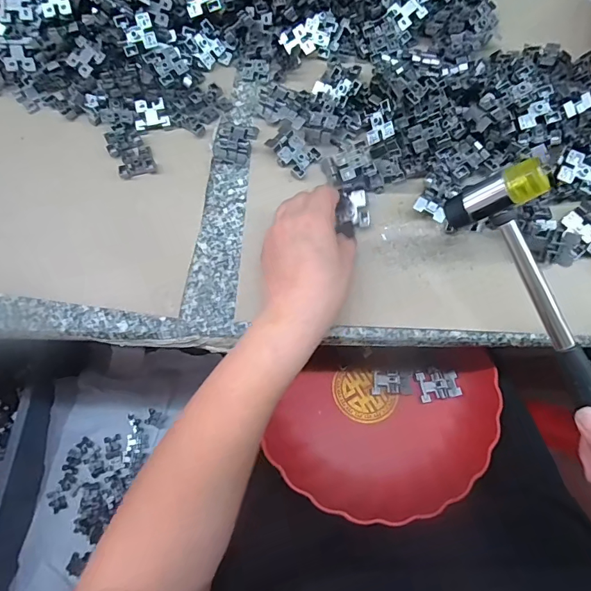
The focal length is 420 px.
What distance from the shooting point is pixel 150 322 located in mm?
359

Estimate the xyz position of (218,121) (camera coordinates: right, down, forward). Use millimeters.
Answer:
(-74, -169, 407)

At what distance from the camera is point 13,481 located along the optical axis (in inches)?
35.56

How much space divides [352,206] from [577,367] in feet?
0.67

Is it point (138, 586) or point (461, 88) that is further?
point (461, 88)

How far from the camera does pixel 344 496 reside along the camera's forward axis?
16.01 inches

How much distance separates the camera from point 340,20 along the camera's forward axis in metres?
0.41

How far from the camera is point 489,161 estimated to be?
1.194 feet

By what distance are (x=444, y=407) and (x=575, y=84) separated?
330 millimetres

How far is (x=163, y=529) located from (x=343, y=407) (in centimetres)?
23.1

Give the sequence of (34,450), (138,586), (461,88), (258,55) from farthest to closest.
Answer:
(34,450)
(258,55)
(461,88)
(138,586)

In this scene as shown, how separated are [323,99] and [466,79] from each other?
0.424 ft

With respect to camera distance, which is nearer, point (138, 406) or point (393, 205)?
point (393, 205)

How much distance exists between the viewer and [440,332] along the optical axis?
1.127 ft

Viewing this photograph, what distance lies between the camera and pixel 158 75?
395 mm

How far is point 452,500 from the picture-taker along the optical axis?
1.236 ft

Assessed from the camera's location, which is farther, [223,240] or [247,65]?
[247,65]

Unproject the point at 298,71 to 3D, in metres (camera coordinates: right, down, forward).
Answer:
(0.003, -0.225, 0.416)

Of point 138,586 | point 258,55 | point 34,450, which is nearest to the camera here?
point 138,586

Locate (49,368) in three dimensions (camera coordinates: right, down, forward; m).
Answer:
(-0.539, 0.160, 0.952)

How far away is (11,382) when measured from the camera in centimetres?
108.8

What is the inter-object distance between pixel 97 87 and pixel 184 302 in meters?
0.23

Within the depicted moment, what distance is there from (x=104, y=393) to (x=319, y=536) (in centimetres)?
76.2
